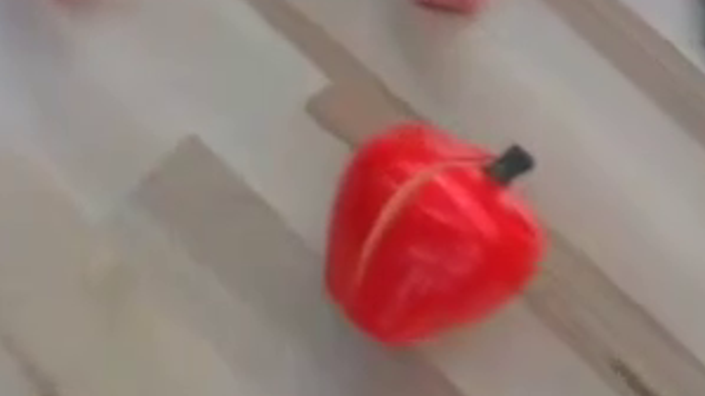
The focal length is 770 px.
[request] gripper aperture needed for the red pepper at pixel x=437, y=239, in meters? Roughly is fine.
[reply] 0.06
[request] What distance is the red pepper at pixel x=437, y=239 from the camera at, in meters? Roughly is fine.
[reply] 0.19
